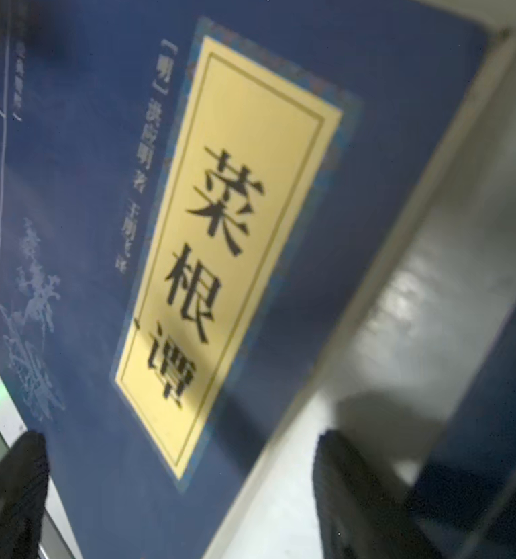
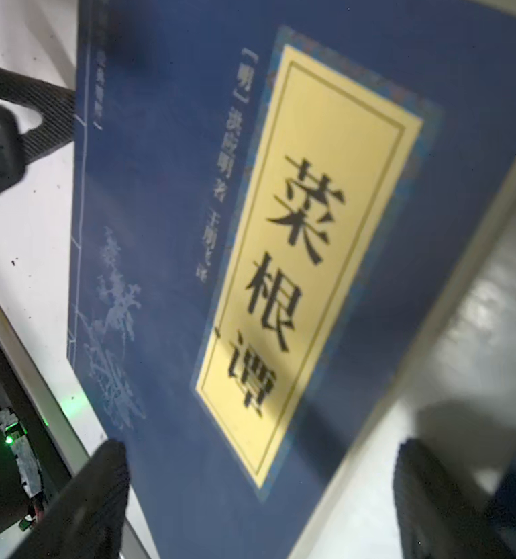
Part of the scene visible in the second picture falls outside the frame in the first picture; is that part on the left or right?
left
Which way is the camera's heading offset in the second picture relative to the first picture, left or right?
left
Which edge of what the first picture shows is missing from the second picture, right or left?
right
